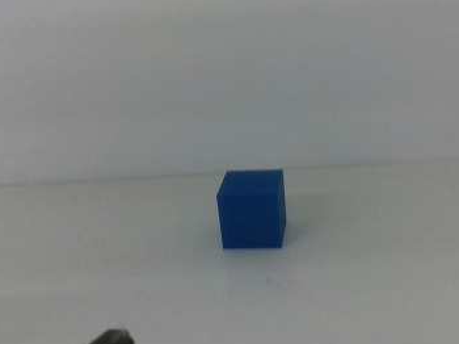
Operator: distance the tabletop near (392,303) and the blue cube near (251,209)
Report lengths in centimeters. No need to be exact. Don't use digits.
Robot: Fourteen centimetres
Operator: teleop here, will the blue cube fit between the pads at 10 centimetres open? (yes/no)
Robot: Yes
